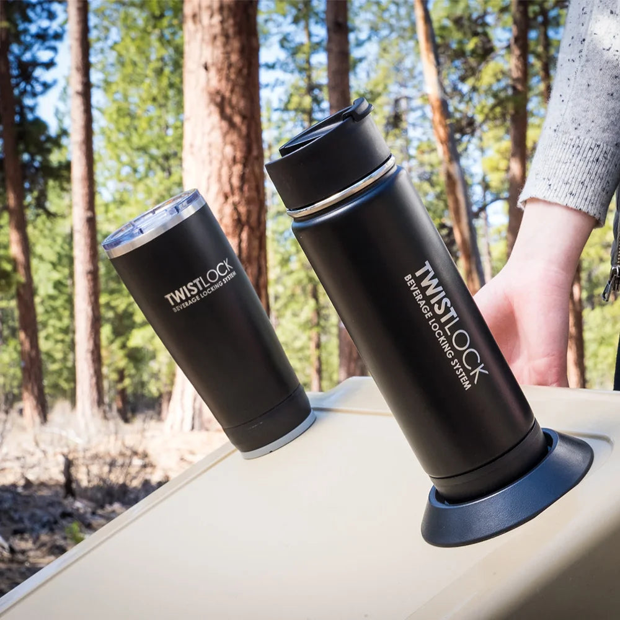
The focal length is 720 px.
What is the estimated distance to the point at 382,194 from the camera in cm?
58

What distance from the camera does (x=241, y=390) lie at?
106 centimetres

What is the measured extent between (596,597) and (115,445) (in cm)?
649

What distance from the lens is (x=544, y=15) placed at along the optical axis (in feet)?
41.7

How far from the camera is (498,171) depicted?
1752 centimetres

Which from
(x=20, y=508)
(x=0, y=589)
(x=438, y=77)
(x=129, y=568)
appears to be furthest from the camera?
(x=438, y=77)

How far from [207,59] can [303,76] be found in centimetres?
1256

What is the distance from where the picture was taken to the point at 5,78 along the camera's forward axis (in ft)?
43.9

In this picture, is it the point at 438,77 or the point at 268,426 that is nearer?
the point at 268,426

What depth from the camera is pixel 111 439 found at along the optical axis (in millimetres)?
7473

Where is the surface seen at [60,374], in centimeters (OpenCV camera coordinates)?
(-845, 219, 2447)

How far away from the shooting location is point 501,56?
38.2ft

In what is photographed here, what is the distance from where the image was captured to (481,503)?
2.15 feet

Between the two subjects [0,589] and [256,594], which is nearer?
[256,594]

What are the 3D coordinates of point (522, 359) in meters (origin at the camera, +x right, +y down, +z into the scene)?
(0.33, 0.08, 1.14)

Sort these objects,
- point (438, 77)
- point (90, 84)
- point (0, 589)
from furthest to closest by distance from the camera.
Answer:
point (90, 84) → point (438, 77) → point (0, 589)

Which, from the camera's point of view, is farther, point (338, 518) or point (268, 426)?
point (268, 426)

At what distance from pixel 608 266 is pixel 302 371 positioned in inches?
434

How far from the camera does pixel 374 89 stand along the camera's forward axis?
1828 centimetres

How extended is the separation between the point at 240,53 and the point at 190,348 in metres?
3.45

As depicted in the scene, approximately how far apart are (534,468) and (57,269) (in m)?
21.8

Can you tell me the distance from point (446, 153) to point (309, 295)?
988 centimetres

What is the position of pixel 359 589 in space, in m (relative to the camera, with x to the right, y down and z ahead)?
(0.04, 0.25, 0.64)
